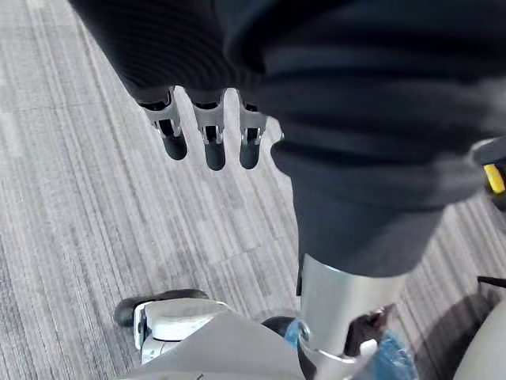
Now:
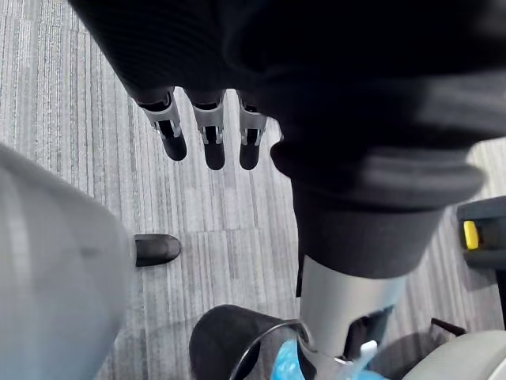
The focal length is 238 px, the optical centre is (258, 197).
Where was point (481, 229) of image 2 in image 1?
[502, 170]
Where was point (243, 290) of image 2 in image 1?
[279, 304]
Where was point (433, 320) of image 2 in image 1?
[479, 278]
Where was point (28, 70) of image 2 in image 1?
[21, 157]
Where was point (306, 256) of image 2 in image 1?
on the gripper
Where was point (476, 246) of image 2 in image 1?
[503, 189]
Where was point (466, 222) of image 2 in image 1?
[486, 167]
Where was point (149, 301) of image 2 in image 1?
hidden
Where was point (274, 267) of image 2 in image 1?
hidden
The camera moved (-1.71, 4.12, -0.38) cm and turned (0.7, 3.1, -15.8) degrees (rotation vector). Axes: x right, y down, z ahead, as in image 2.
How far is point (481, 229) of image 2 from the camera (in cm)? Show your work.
Match in image 1: (502, 170)
Lens distortion: small
With the camera's turn undone = (502, 170) rotated by (-0.7, -3.1, 15.8) degrees = (475, 236)
Disparity in y = 236 - 229 = 7 px, too small to triangulate
Depth by eye ≈ 108.7 cm
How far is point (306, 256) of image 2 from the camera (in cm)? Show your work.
Match in image 1: it moves with the camera, so can't triangulate
Depth by eye ≈ 7.2 cm
